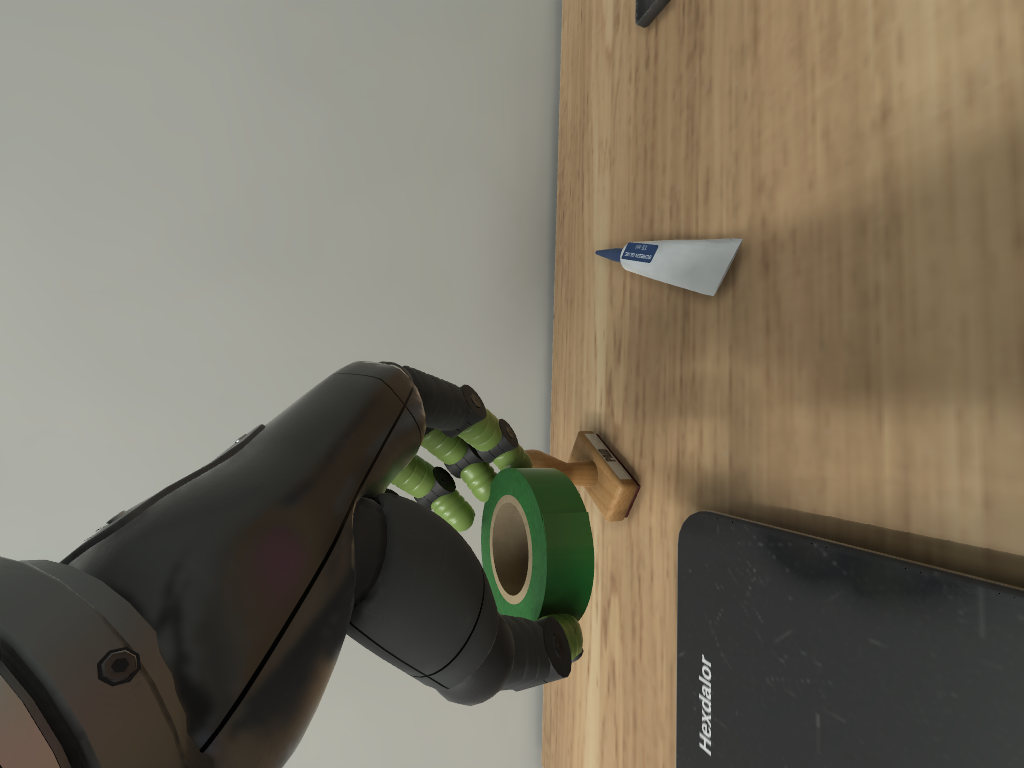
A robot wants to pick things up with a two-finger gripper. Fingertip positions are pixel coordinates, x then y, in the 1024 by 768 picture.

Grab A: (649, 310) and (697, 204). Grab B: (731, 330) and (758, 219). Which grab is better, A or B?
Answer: A

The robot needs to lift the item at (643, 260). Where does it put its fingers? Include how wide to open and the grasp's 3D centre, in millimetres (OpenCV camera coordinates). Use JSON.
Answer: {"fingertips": [[667, 303], [692, 218]], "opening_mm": 47, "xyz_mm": [94, -68, 261]}

